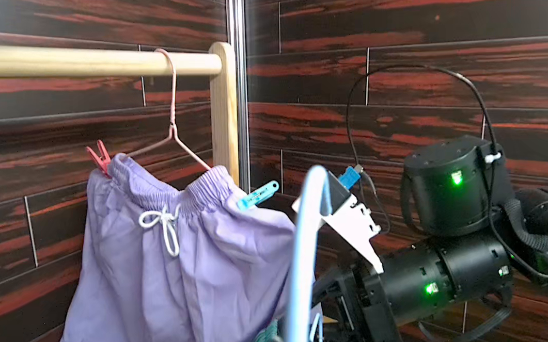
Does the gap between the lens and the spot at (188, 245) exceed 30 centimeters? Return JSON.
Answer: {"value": true}
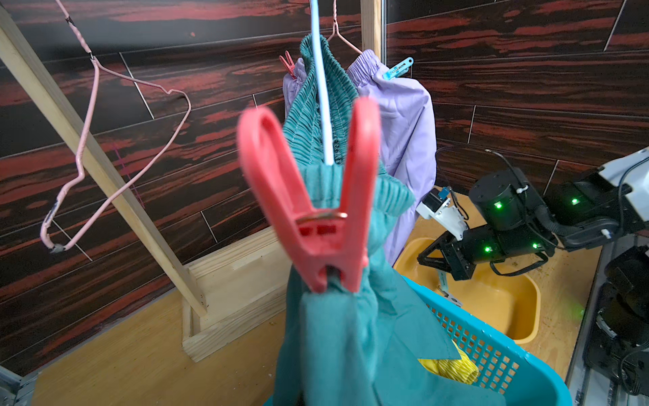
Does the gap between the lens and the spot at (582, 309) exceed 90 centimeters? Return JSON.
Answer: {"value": false}
